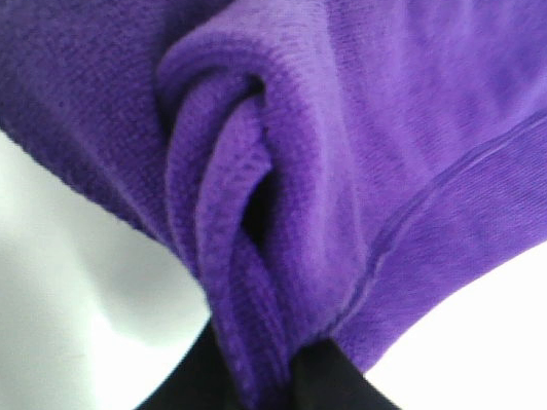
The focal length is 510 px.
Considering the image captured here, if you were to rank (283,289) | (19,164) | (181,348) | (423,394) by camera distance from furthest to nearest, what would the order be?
(423,394) > (181,348) > (19,164) > (283,289)

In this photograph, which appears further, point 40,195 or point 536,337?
point 536,337

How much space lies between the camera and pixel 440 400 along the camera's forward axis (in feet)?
0.719

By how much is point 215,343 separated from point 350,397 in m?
0.026

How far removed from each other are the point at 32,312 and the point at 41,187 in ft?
0.128

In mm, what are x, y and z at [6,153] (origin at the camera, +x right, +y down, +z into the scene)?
(-78, -15, 147)

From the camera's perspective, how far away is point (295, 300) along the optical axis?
9.6 centimetres

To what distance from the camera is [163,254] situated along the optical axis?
0.169 m

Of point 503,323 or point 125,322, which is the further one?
point 503,323

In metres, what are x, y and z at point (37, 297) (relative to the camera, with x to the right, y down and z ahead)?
(-0.073, 0.028, 0.156)

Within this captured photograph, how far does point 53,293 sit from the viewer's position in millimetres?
158

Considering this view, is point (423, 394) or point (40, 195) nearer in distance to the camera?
point (40, 195)

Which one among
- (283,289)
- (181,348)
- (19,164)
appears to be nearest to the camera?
(283,289)

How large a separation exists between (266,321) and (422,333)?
0.470ft

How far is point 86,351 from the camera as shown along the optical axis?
0.537 feet

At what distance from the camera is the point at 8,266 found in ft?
0.498

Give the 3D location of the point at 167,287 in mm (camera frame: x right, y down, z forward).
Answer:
(-36, 28, 171)

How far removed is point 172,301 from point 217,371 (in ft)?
0.305

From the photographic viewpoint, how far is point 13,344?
6.11 inches

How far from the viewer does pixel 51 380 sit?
6.33 inches

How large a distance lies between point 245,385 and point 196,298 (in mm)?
94

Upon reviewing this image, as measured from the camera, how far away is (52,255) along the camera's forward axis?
156 millimetres

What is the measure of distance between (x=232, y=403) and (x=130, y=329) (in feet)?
0.340
